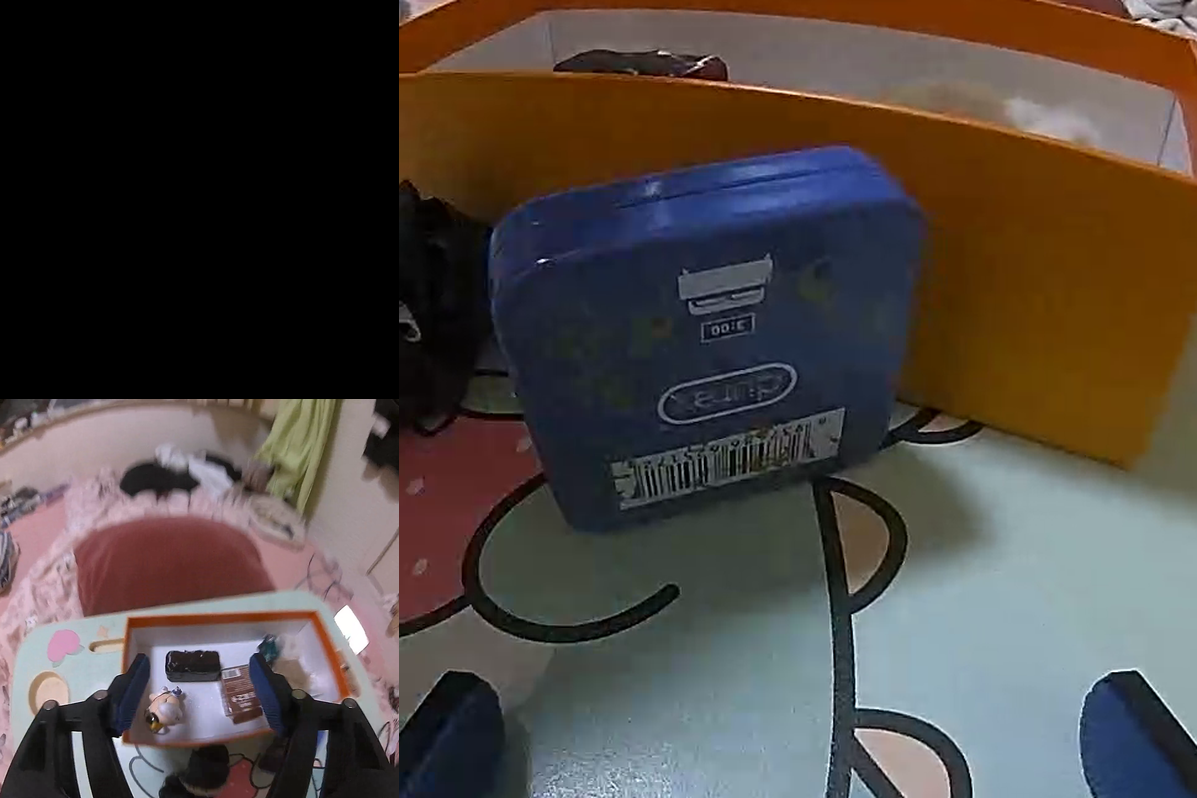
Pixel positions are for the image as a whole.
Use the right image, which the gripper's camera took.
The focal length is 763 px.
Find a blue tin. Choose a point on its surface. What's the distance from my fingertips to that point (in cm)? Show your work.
Where the fingertips would meet: pixel (794, 685), depth ≈ 12.9 cm
Blue tin: pixel (718, 339), depth ≈ 11.5 cm
Forward = object depth − fingertip depth = 11.5 − 12.9 = -1.4 cm
Right of the fingertips ≈ -1.2 cm
Down from the fingertips ≈ -5.7 cm
Distance = √(forward² + right² + down²) = √((-1.4)² + (-1.2)² + (-5.7)²) = 6.0 cm
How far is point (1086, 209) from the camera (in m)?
0.11
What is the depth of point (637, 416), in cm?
12.2
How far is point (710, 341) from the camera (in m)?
0.12
